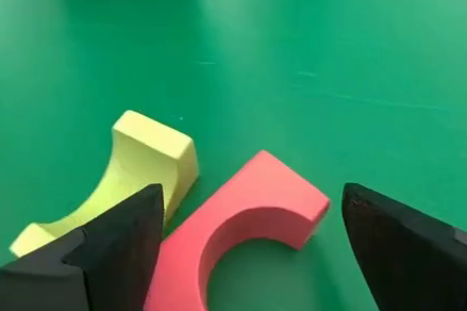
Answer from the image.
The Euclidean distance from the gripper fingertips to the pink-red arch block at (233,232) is 1.4 cm.
